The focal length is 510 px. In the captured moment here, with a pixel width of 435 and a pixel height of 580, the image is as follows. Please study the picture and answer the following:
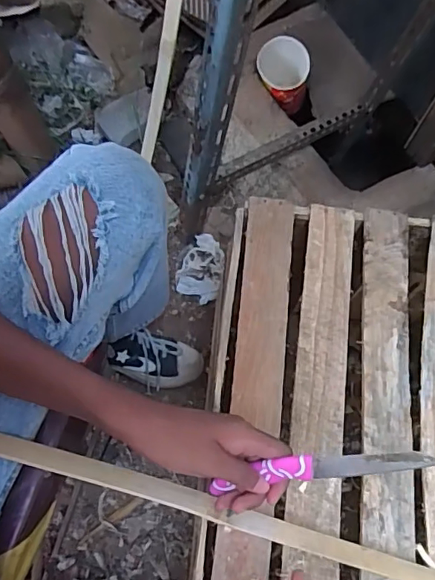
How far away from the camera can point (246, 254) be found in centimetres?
65.8

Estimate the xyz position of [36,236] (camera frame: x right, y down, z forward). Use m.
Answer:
(-0.152, -0.043, 0.431)

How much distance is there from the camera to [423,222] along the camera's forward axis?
69.7cm

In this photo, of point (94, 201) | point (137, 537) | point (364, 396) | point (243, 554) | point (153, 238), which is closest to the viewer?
point (94, 201)

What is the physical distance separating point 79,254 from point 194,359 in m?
0.490

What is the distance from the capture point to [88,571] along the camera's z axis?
77.6cm

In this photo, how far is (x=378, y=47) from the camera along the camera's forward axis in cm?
100.7

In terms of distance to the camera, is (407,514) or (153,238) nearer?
(153,238)

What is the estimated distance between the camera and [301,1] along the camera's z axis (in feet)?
3.716

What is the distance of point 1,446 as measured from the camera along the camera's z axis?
0.456m

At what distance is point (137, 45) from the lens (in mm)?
1118

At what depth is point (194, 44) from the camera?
113.1cm

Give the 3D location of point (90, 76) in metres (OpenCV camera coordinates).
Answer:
(-0.256, -0.423, 1.074)

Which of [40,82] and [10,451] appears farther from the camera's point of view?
[40,82]

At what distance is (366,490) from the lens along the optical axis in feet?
1.790

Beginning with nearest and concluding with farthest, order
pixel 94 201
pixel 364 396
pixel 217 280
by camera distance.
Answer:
pixel 94 201, pixel 364 396, pixel 217 280

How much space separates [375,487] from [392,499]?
2.2cm

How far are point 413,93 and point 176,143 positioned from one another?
45.2 cm

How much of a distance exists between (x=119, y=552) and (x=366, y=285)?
57.4cm

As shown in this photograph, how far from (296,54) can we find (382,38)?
6.11 inches

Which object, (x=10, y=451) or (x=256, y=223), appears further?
(x=256, y=223)

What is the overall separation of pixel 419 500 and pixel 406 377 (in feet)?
0.458

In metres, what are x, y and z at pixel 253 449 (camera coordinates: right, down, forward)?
(0.028, 0.125, 0.383)
